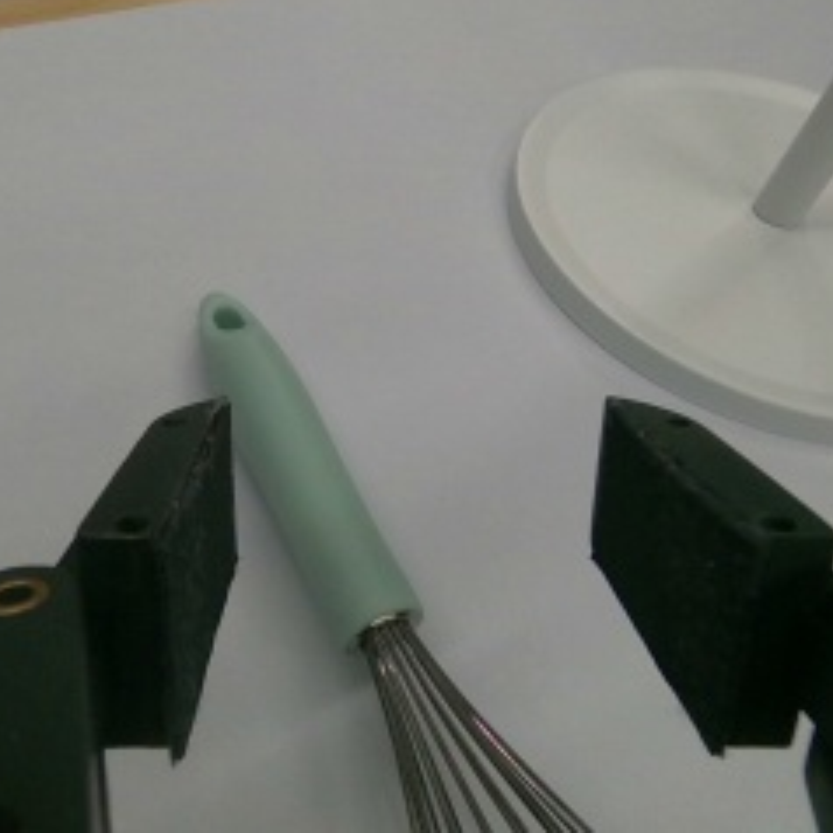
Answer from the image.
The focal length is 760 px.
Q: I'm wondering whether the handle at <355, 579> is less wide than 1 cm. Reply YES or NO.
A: NO
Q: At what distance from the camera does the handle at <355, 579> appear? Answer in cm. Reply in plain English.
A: From where the picture was taken, the handle at <355, 579> is about 17.4 cm away.
